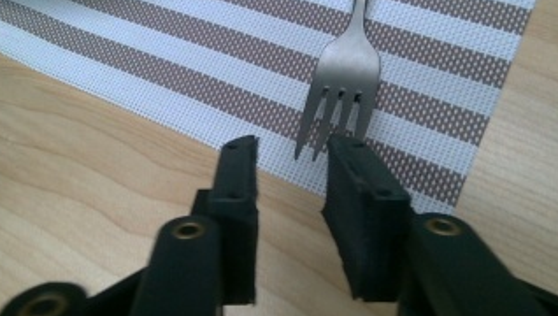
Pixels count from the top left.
How far do you reckon the surface at (141, 257) is from the surface at (183, 120)? Answer: about 5.3cm
I'd like the distance from the camera to the surface at (511, 243). Answer: about 12.4cm
Given 22cm, is the surface at (269, 192) nearer the camera than that? True or false? Answer: true
Determine the distance from the surface at (11, 215) to the surface at (199, 78). Answer: about 9.4cm
How far is the surface at (11, 215) from where the picture was taken? Answer: about 14.9cm
Find the real distance, not the image one, between the surface at (511, 243) and the surface at (272, 14). Answer: about 11.8cm
At what distance from the camera does the surface at (199, 78) appear? Answer: about 15.2cm
